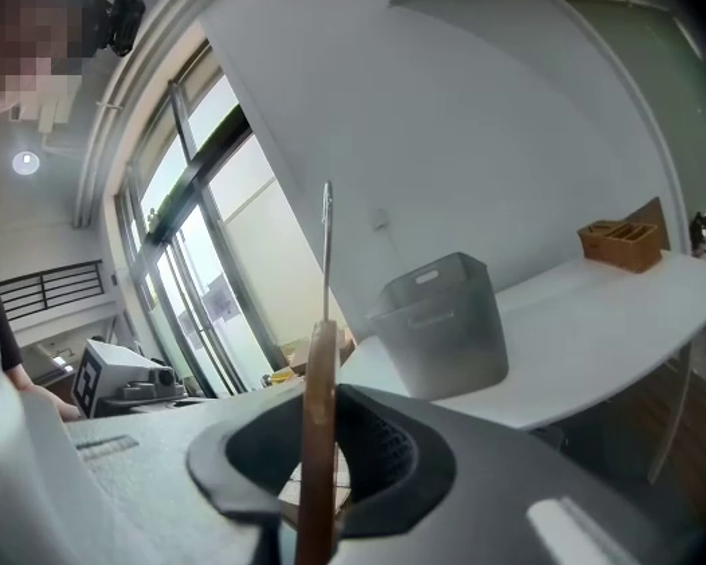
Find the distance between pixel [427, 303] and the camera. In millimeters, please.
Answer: 357
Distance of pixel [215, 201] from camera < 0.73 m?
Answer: no
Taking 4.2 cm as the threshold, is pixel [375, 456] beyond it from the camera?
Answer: yes
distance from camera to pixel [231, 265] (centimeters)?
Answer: 165.0
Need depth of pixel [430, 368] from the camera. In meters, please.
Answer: 0.389
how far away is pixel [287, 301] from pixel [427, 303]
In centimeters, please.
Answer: 140.7
